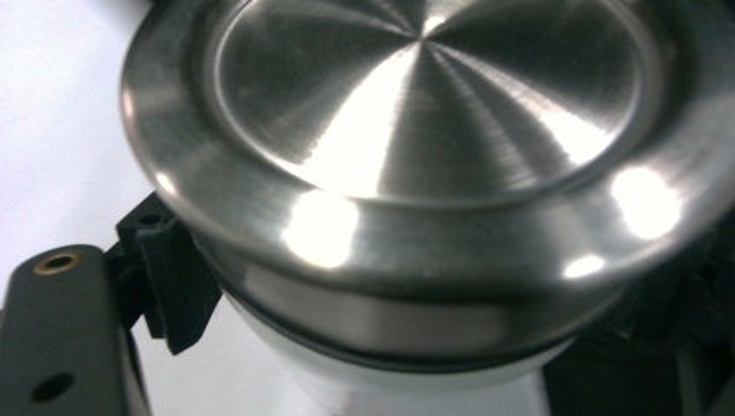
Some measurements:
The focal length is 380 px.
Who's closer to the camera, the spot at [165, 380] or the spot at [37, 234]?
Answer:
spot at [165, 380]
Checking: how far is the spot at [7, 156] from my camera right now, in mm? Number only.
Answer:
256
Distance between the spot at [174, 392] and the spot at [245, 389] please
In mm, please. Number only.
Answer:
34
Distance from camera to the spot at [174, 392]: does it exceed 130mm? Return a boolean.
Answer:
true
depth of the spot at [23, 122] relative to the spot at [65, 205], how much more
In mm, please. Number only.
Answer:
37
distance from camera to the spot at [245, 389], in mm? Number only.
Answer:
188
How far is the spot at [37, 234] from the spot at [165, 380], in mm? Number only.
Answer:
126
